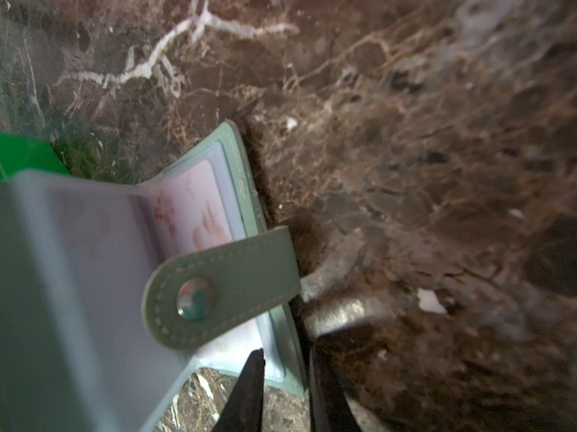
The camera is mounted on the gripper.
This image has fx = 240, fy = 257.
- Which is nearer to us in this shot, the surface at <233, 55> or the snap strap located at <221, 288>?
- The snap strap located at <221, 288>, by the look of it.
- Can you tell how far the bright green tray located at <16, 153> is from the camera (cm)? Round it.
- It's 19 centimetres away.
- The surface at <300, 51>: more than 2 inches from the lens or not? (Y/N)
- Y.
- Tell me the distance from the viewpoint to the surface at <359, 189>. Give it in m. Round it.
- 0.08 metres.
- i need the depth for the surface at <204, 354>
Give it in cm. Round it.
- 13 centimetres or so.
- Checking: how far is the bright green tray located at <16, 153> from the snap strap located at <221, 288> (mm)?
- About 245 millimetres, straight-line.
